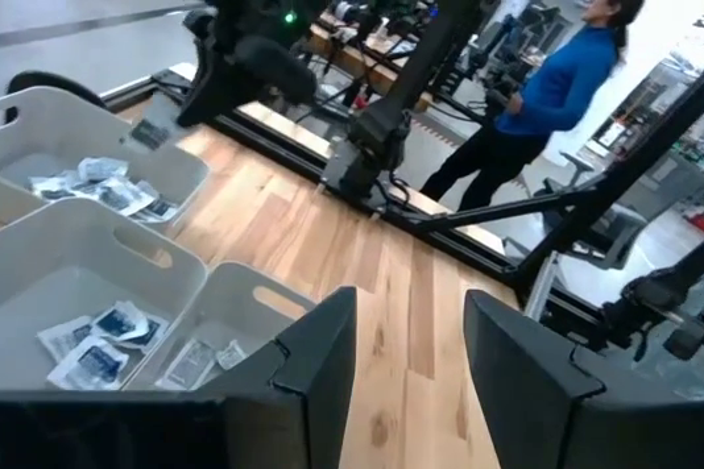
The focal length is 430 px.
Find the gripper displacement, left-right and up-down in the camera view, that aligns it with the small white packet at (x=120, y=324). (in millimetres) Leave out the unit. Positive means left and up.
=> [232, -137]
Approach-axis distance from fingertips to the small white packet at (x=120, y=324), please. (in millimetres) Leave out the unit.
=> 220
